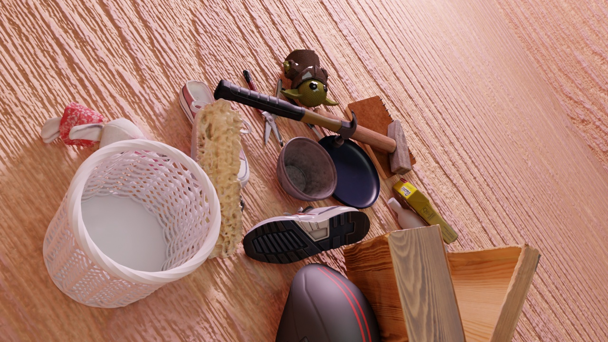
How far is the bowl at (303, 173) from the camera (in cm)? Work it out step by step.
Edges: (305, 137), (305, 201)
True size ≈ 13.7 cm
Size in the image = 201 - 137 = 64 px
Focal length ≈ 440 px
Distance = focal length · true size / size in the image = 440 · 13.7 / 64 = 94.2 cm
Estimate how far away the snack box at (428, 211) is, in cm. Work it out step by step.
Edges: (397, 181), (456, 239)
True size ≈ 21.4 cm
Size in the image = √((456 - 397)² + (239 - 181)²) = 83 px
Distance = focal length · true size / size in the image = 440 · 21.4 / 83 = 113.4 cm
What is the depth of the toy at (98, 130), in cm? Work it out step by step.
Edges: (42, 127), (146, 137)
True size ≈ 16.3 cm
Size in the image = √((146 - 42)² + (137 - 127)²) = 104 px
Distance = focal length · true size / size in the image = 440 · 16.3 / 104 = 69.0 cm
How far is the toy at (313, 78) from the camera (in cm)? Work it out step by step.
Edges: (310, 49), (310, 107)
True size ≈ 14.2 cm
Size in the image = 107 - 49 = 58 px
Distance = focal length · true size / size in the image = 440 · 14.2 / 58 = 107.7 cm
